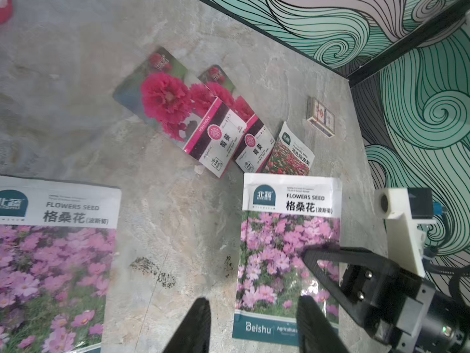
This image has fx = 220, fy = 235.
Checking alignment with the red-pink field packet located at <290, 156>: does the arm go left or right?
right

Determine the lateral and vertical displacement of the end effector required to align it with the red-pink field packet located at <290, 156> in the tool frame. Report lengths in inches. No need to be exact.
right by 3 inches; down by 3 inches

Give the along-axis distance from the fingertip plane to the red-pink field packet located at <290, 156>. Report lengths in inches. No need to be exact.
14 inches

